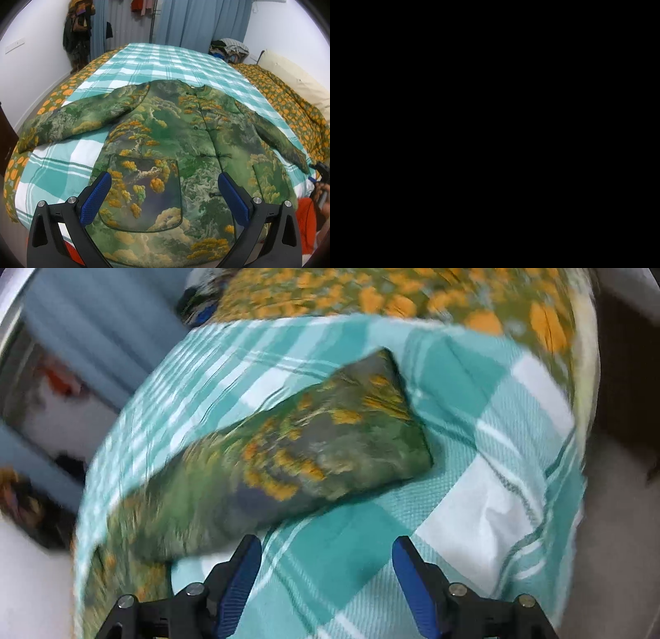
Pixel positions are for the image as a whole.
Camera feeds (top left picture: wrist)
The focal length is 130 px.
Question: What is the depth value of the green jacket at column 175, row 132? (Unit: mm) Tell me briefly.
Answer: That's 318mm.

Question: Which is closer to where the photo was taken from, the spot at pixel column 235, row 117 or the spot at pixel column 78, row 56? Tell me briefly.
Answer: The spot at pixel column 235, row 117, by the look of it.

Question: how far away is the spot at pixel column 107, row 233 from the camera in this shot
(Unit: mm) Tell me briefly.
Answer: Approximately 133mm.

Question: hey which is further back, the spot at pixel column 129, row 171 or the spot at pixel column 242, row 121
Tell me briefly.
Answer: I think the spot at pixel column 242, row 121.

